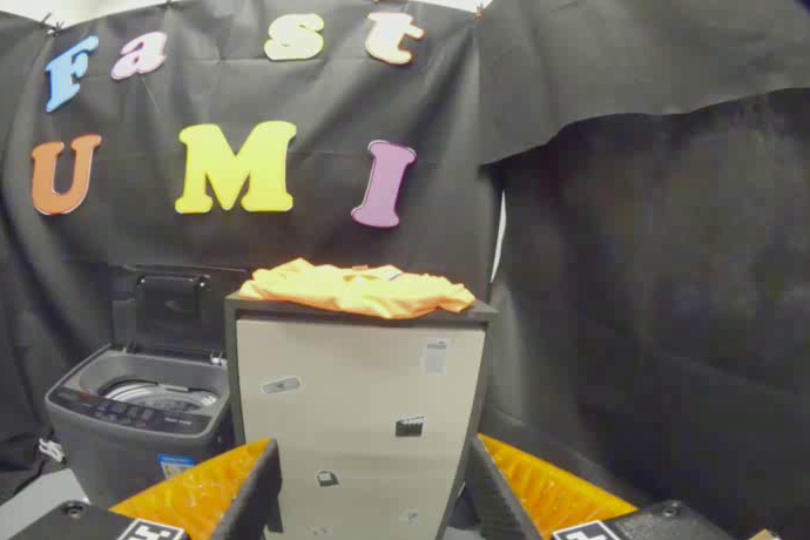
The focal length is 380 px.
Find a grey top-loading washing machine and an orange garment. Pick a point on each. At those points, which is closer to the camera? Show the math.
Grey top-loading washing machine: pixel (142, 432), depth ≈ 48.2 cm
Orange garment: pixel (357, 288), depth ≈ 54.9 cm
Comparison: 48.2 < 54.9
Closer: grey top-loading washing machine
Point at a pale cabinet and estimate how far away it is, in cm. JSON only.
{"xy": [359, 444], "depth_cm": 54.8}
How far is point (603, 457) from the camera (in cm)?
61.2
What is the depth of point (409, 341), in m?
0.515
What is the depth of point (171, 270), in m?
1.016
